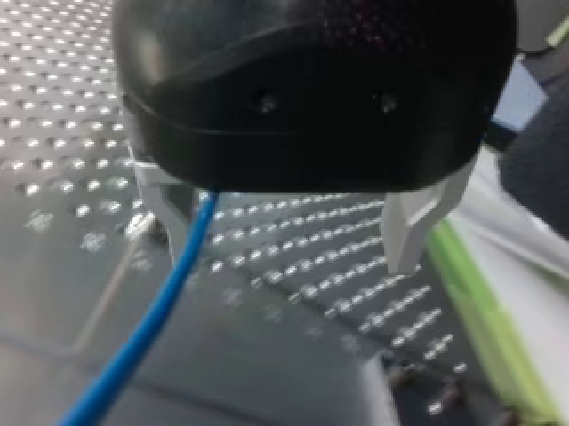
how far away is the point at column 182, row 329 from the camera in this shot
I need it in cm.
18.9 centimetres
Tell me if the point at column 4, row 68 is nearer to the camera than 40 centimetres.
yep
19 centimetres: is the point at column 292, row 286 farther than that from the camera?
yep
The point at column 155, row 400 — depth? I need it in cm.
16.0 centimetres
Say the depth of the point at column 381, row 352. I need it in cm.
24.9 centimetres
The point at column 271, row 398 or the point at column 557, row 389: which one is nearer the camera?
the point at column 271, row 398
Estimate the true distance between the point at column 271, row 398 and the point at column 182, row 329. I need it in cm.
4.0 centimetres
